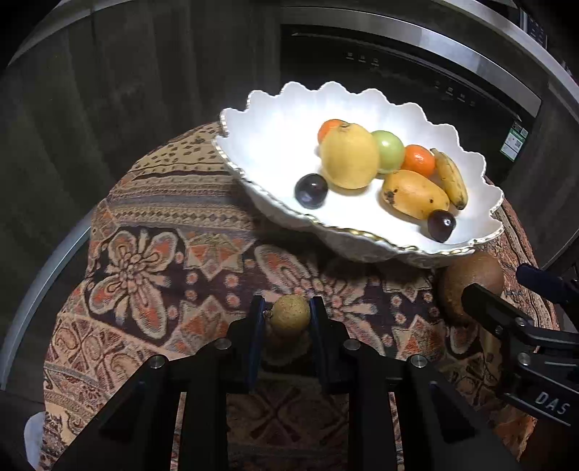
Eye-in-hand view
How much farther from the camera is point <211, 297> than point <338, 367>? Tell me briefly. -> The front-to-back separation from point <338, 367> back to point <211, 297> is 7.6 centimeters.
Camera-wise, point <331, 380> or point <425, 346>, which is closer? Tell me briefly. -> Out of point <331, 380> and point <425, 346>, closest to the camera is point <331, 380>.
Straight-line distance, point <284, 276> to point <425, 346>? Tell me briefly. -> Between point <284, 276> and point <425, 346>, the distance is 11.7 centimeters.
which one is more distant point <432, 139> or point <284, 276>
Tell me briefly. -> Between point <432, 139> and point <284, 276>, the greater distance from the camera belongs to point <432, 139>.
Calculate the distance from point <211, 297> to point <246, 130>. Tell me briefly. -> Point <211, 297> and point <246, 130> are 15.8 centimeters apart.
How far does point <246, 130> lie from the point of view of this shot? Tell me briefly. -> Seen from the camera, point <246, 130> lies at a depth of 19.6 centimeters.
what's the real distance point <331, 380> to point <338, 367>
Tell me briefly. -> The direct distance between point <331, 380> and point <338, 367> works out to 0.7 centimeters.
